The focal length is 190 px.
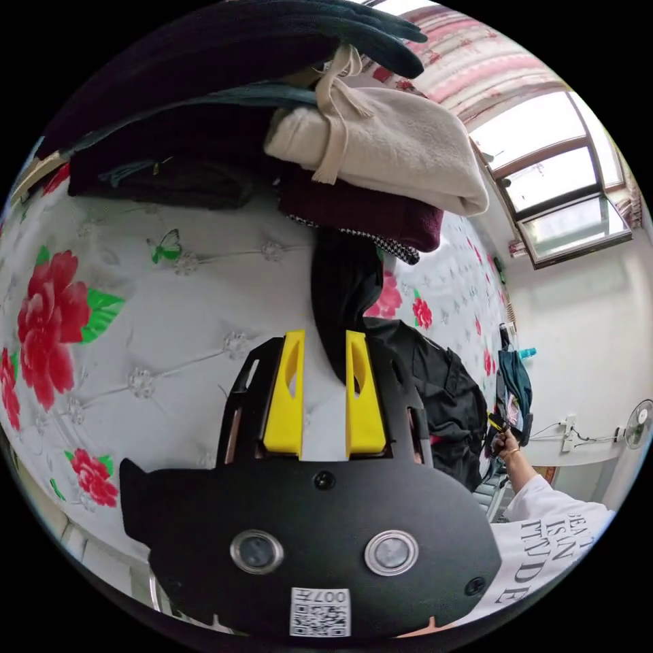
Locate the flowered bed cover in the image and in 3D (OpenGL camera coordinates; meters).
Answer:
(170, 319), at (-0.178, 0.014, -0.170)

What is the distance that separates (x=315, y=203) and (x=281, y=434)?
0.26 meters

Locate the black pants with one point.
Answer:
(436, 388)

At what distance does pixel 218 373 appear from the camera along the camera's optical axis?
0.19 meters

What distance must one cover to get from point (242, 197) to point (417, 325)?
40.5 cm

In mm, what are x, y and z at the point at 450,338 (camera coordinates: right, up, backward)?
(354, -18, -492)

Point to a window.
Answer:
[565,184]

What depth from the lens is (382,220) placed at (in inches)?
9.29

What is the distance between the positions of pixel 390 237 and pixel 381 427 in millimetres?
272

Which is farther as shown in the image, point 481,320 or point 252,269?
point 481,320

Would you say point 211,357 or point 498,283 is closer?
point 211,357

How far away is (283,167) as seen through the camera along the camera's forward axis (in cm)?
18.8

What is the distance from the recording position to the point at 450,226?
0.77m

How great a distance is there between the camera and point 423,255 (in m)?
0.49

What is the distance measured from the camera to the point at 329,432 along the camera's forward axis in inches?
9.76

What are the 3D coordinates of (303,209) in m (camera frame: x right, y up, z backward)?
(-0.034, 0.167, -0.229)

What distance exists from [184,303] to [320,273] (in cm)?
19.1

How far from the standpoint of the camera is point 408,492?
4.2 centimetres

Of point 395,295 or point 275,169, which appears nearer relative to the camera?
point 275,169

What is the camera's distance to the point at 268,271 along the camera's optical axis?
24.4cm
